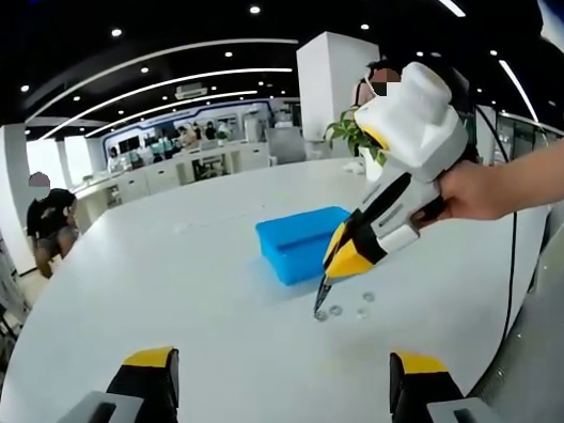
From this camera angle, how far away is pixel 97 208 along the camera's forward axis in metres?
2.499

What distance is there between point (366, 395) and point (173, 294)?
0.999 feet

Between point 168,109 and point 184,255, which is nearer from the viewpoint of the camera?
point 184,255

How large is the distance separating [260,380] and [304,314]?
4.08 inches

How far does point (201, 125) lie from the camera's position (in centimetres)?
478.6

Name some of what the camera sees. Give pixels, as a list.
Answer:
- tweezers (320, 297)

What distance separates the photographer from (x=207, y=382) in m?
0.173

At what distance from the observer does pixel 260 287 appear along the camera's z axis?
1.030 ft

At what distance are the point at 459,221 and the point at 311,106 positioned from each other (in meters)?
3.238

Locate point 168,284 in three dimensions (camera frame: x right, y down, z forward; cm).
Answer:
(-19.6, 11.9, 33.5)

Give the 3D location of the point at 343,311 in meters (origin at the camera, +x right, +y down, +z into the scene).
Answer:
(0.077, 0.123, 0.254)

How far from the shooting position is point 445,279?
273 mm

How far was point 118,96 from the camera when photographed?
3297mm

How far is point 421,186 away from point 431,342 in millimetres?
180

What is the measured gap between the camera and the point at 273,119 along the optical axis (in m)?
5.147

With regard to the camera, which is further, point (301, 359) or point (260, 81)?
point (260, 81)

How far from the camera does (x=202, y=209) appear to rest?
66.4 centimetres

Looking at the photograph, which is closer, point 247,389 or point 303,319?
point 247,389
